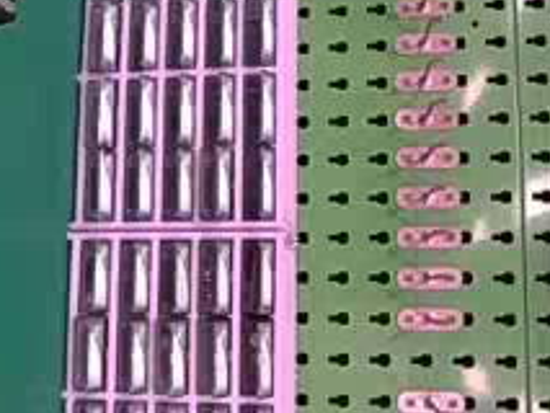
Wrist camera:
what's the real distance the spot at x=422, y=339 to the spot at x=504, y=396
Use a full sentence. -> A string stretched from the spot at x=422, y=339 to the spot at x=504, y=396 would measure 116mm.
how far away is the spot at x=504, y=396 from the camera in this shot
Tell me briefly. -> The scene depth at the spot at x=504, y=396 is 641mm.
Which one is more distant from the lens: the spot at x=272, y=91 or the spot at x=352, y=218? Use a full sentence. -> In terms of distance to the camera, between the spot at x=272, y=91 and the spot at x=352, y=218 the larger belongs to the spot at x=352, y=218.
